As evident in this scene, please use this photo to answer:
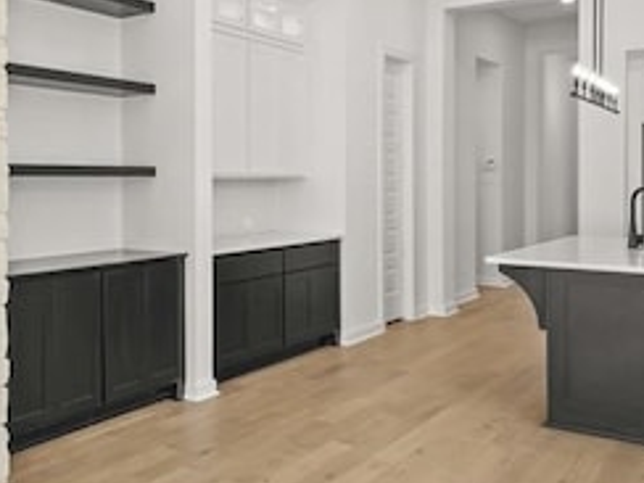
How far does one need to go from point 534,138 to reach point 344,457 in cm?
670

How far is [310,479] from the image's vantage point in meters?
3.48

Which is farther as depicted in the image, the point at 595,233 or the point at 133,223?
the point at 595,233

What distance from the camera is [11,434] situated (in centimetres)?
357

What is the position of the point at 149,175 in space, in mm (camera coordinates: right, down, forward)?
(-1031, -391, 4641)

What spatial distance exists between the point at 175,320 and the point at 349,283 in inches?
78.2

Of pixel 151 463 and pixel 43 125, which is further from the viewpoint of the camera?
pixel 43 125

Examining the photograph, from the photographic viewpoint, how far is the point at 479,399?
481 cm

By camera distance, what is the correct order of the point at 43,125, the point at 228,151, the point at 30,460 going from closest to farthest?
1. the point at 30,460
2. the point at 43,125
3. the point at 228,151

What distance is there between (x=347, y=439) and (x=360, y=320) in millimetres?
2419

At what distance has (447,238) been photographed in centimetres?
770

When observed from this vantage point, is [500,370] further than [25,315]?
Yes

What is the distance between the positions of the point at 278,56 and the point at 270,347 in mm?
2105

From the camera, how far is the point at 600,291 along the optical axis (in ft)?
13.8

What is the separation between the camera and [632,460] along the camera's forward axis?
3921 mm

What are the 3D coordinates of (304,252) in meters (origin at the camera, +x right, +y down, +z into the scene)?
(-0.15, 0.06, 5.76)

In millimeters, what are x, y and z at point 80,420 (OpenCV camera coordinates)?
(-1221, 894, 3978)

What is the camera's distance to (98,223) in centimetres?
468

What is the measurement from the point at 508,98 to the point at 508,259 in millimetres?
5260

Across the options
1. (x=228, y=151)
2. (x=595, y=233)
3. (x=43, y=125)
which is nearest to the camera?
(x=43, y=125)

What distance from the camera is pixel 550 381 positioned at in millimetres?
4365

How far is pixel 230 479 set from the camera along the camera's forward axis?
11.2 ft

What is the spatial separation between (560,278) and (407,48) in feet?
11.1
